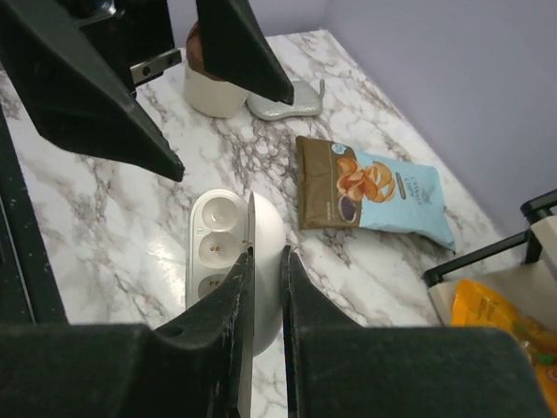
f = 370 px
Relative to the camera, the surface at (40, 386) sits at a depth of 3.1 centimetres.
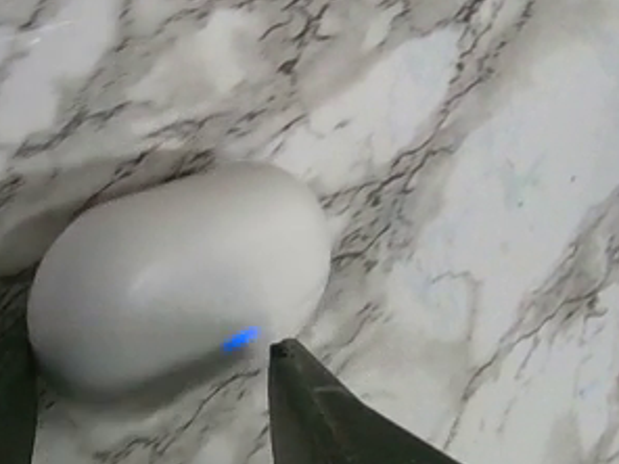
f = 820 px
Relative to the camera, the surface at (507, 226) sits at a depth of 25.3 centimetres.
